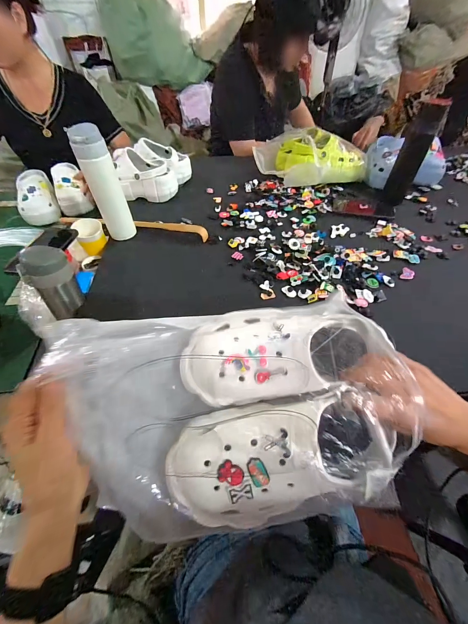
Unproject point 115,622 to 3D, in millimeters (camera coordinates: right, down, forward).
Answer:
(-192, 504, 417)

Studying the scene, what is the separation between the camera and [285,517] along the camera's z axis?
0.44m

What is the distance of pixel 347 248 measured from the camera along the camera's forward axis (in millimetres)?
601

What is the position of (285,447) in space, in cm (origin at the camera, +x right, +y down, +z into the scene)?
(5.2, 13.7, 25.9)

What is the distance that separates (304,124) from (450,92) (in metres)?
0.61

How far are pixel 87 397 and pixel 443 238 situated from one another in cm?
82.8

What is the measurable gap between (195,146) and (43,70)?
67.2 cm

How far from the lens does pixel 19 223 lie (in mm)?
956

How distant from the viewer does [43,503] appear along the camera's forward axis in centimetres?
22.0

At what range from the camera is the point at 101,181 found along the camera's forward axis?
531 millimetres

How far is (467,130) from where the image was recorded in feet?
3.73

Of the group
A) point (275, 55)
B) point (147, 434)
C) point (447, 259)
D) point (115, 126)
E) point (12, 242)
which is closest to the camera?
point (147, 434)

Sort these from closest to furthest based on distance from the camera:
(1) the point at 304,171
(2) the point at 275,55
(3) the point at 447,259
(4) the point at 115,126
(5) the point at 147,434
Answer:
(5) the point at 147,434 < (3) the point at 447,259 < (1) the point at 304,171 < (2) the point at 275,55 < (4) the point at 115,126

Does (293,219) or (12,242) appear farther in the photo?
(12,242)

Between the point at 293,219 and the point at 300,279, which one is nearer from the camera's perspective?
the point at 300,279

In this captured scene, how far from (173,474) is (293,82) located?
1.43 meters

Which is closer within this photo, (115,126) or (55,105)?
(55,105)

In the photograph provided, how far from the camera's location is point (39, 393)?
0.784 ft

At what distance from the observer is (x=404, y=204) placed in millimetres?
735

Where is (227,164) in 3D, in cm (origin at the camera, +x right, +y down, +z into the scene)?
(-2.3, -51.9, 90.3)

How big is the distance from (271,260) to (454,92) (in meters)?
1.31

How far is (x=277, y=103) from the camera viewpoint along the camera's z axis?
3.538 feet

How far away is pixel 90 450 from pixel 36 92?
122.1cm
